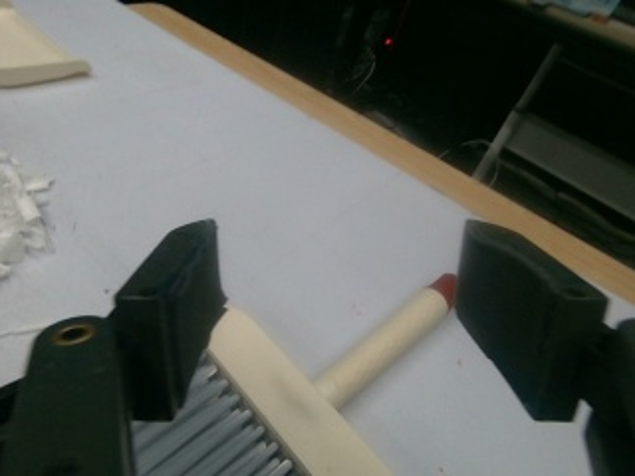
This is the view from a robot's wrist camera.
What's the depth of pixel (108, 219) in this frame?
That's 29.0cm.
Estimate depth: pixel (596, 102).
About 135.7cm.
Camera-to-pixel (8, 121) range?
33.9cm, roughly.
Pick the farther one: pixel (366, 92) or pixel (282, 56).
Probably pixel (366, 92).
Pixel (266, 203) is how far from the camera?
About 34.4cm from the camera.
Checking: how far is pixel (54, 46) from my camera right now?
I'd say 44.1cm.
